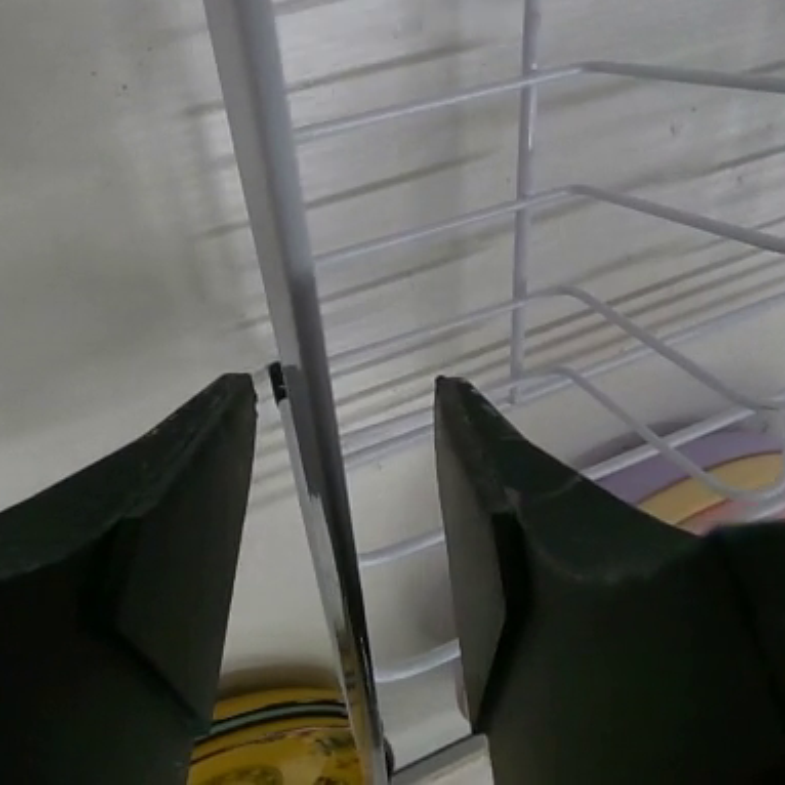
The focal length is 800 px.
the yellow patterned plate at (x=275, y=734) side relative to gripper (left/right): left
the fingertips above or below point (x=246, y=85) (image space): below
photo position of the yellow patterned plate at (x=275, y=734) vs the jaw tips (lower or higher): lower
